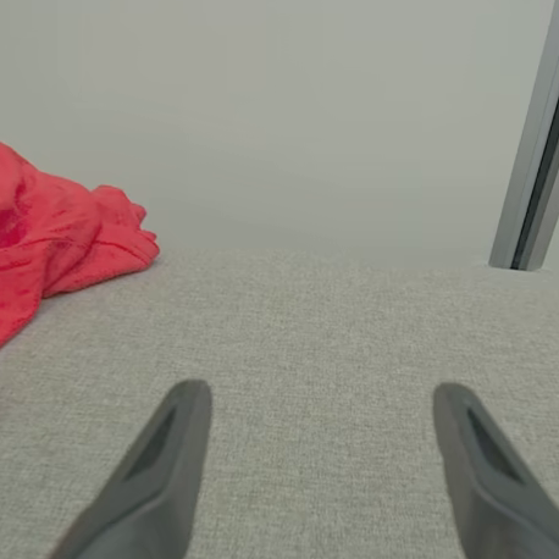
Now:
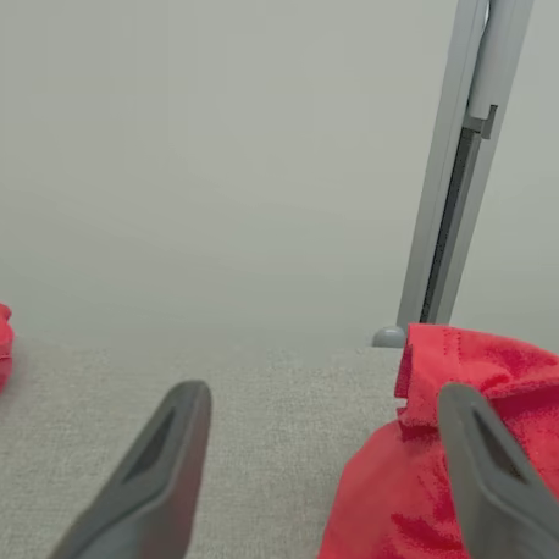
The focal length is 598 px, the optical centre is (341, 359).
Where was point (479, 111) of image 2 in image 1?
out of view
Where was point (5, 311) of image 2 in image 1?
[140, 212]
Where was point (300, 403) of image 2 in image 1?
[396, 295]
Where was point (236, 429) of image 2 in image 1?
[339, 309]
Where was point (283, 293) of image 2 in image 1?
[380, 227]
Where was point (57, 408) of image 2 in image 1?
[187, 283]
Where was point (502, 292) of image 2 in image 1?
out of view
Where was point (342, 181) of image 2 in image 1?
[444, 116]
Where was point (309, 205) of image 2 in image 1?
[410, 140]
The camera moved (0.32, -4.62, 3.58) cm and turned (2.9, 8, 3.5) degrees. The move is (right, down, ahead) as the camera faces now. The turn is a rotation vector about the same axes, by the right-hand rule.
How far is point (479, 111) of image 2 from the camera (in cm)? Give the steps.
In image 1: out of view, so can't triangulate
Depth ~ 62.7 cm
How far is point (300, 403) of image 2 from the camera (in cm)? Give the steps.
In image 1: (396, 295)
Lens distortion: small
With the camera's turn undone = (396, 295) rotated by (-2.9, -8, -3.5) degrees = (309, 325)
Shift in y = 325 - 403 = -78 px
Pixels from centre = 325 - 359 = -34 px
Depth = (focal length * move down - pixels from centre * move ahead) / shift = (598 * (-4.62) - (-34) * 3.58) / (-78) = (-2762.76 - (-121.72)) / (-78) = -2641.04 / (-78) = 33.9 cm
